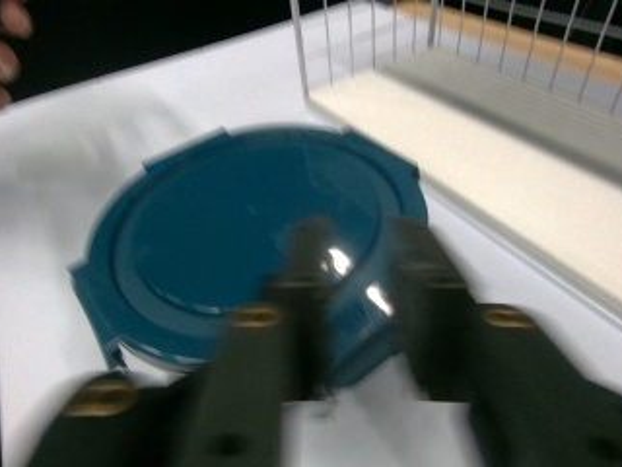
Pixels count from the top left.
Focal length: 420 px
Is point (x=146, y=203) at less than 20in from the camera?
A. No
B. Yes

B. Yes

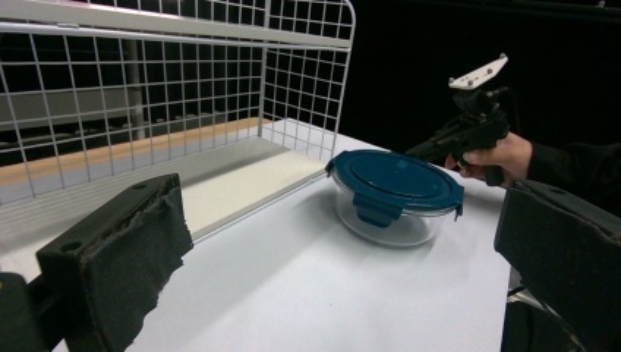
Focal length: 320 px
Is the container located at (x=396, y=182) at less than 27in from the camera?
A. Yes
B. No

A. Yes

